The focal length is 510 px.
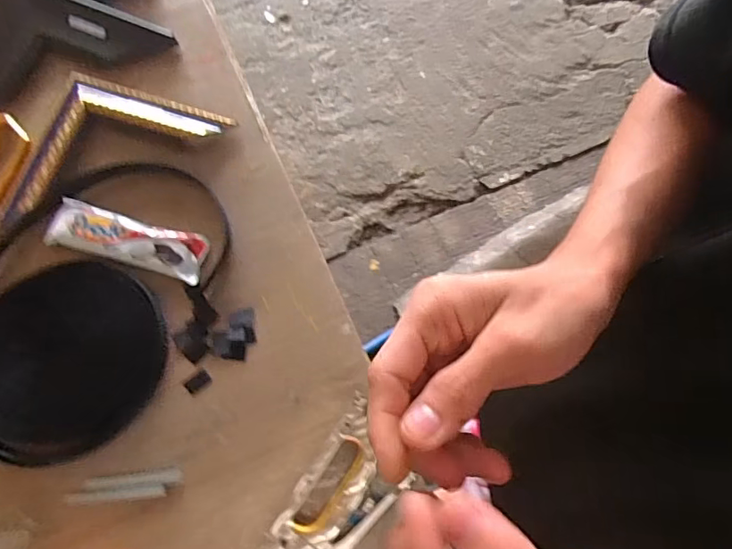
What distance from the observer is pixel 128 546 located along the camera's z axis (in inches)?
18.78

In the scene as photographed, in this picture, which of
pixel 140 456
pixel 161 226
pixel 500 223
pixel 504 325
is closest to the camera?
pixel 504 325

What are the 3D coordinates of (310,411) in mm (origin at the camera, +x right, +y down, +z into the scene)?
(-56, 139, 515)

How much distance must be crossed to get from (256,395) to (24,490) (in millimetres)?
229

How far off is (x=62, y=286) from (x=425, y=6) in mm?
1519

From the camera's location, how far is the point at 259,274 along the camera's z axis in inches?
21.35

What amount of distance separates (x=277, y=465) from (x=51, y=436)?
214 millimetres

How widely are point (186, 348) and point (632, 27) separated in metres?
1.745

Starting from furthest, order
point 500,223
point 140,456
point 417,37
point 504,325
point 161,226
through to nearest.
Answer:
point 417,37, point 500,223, point 161,226, point 140,456, point 504,325

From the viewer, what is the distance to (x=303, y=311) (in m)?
0.530

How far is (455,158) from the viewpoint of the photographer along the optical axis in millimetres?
1496

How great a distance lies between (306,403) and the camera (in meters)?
0.517

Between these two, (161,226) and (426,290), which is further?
(161,226)

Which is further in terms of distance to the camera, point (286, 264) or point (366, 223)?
point (366, 223)

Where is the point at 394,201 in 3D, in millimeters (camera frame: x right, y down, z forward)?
(81, -210, 1470)

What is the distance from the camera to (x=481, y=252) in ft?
4.586

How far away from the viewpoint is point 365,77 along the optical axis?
1.588 meters

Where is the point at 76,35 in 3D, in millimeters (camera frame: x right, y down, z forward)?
(-342, -282, 610)

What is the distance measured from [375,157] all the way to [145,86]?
0.952 meters

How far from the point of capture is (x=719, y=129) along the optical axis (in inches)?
10.19

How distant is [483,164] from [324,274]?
3.479 ft

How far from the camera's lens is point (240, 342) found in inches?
20.68

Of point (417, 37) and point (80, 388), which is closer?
point (80, 388)
